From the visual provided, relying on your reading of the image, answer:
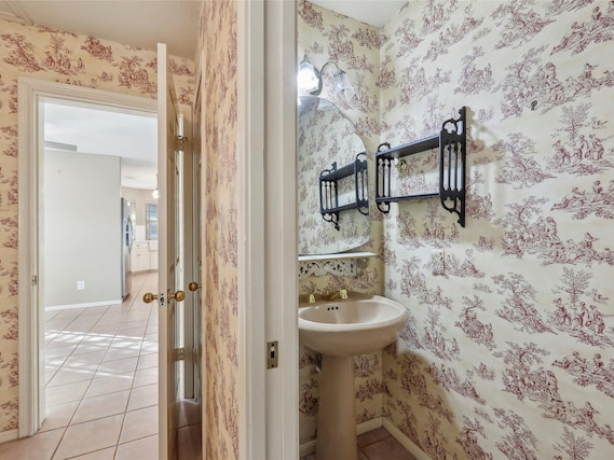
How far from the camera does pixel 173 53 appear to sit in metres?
2.05

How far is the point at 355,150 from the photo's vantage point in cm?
179

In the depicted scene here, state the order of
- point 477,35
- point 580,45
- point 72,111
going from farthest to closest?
point 72,111 > point 477,35 > point 580,45

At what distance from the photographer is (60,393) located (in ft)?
7.04

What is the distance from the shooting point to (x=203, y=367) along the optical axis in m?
1.50

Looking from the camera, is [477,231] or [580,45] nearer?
[580,45]

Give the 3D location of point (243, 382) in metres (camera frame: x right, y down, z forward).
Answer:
(-0.13, 0.32, 0.61)

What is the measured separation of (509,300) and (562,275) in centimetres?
22

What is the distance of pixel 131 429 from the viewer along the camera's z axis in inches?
71.1

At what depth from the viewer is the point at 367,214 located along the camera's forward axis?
1823 mm

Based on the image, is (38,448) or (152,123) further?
(152,123)

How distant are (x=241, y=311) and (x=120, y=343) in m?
3.30

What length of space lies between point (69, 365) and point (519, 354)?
333 cm

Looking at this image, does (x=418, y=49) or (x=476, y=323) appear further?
(x=418, y=49)

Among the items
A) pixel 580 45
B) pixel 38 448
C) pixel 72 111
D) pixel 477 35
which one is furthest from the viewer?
pixel 72 111

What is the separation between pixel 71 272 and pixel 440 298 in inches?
203

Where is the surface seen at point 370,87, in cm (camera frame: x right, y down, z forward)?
(39, -88, 186)

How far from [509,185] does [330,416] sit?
1.34 meters

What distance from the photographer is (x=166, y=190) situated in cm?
128

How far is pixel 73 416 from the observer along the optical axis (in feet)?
6.27

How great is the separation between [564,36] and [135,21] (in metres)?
2.09

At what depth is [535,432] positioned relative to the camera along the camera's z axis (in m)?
1.14

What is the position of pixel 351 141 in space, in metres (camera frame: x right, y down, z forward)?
(0.26, -0.53, 1.78)
